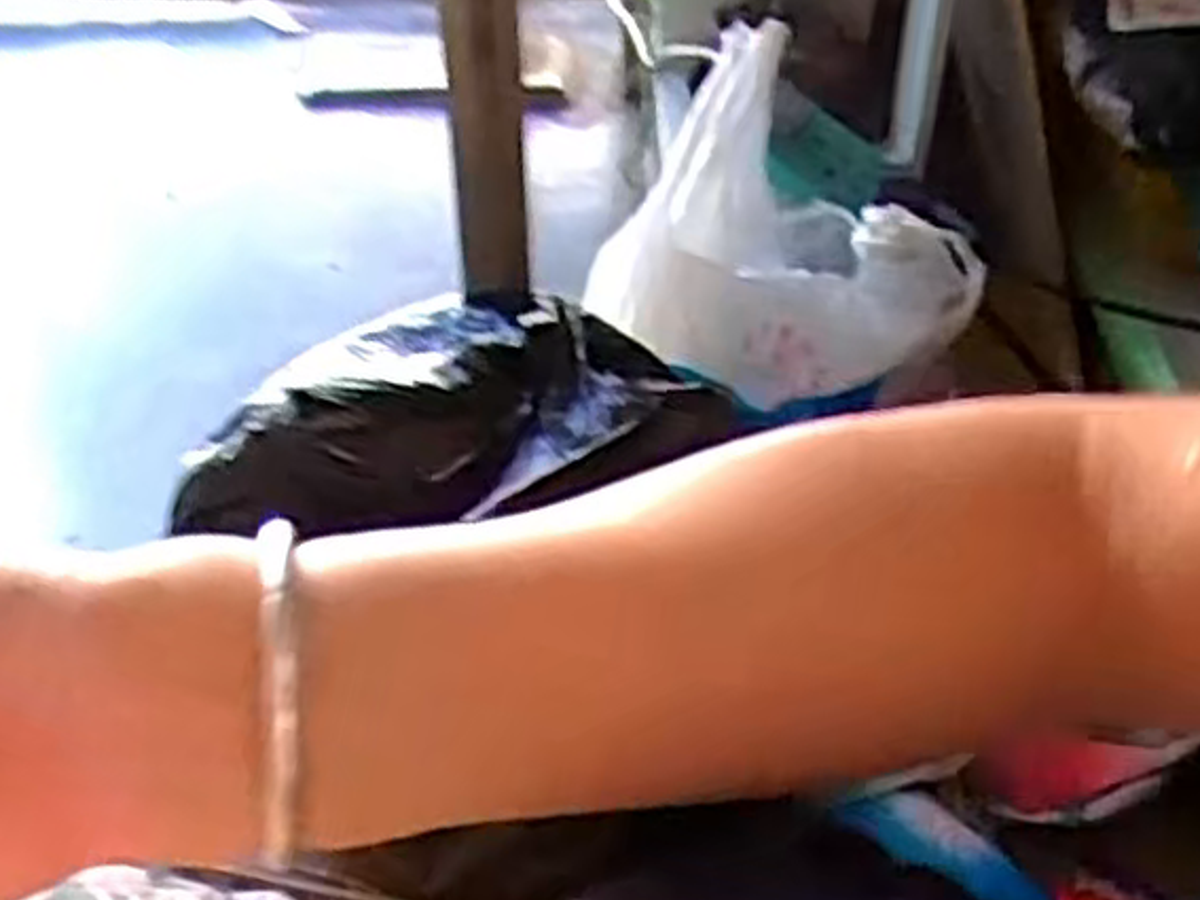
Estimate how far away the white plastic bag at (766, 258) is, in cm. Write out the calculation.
Edges: (663, 144), (969, 322)
True span ≈ 22.2 cm
Span in the image = √((969 - 663)² + (322 - 144)²) = 354 px
Focal length ≈ 1380 px
Distance from the camera = focal length × true span / span in the image = 1380 × 22.2 / 354 = 86.5 cm
